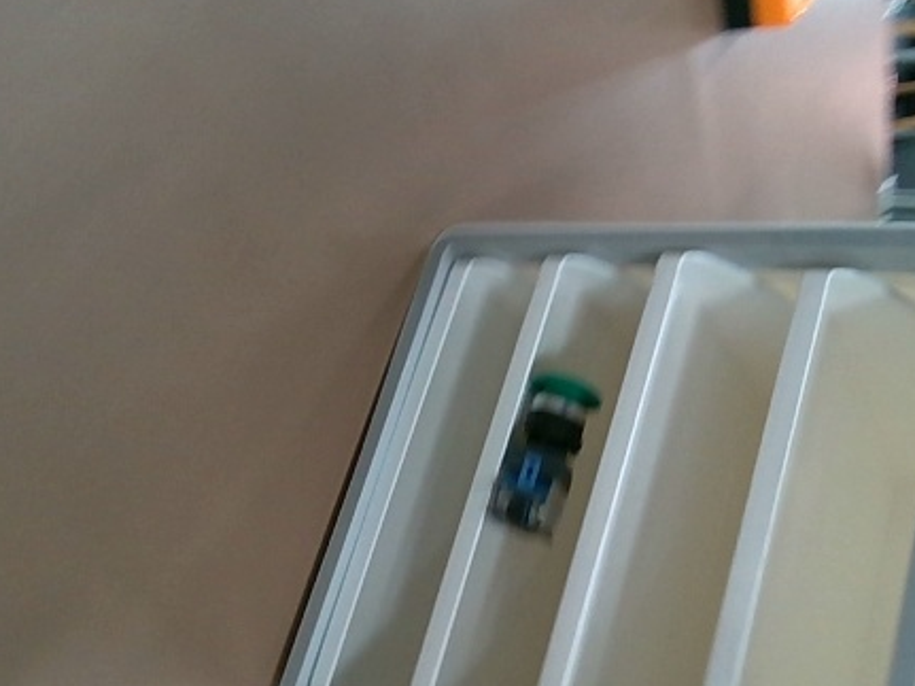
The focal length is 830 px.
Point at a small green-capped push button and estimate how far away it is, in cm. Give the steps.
Pixel: (548, 453)
Edge pixels: (517, 528), (570, 376)
Span in the image = √((570 − 517)² + (528 − 376)²) = 161 px
Real span ≈ 8.0 cm
Distance from the camera = focal length × real span ÷ span in the image = 830 × 8.0 ÷ 161 = 41.2 cm
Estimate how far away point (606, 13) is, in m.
0.604
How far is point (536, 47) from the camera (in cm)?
53.7
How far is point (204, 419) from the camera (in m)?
0.365
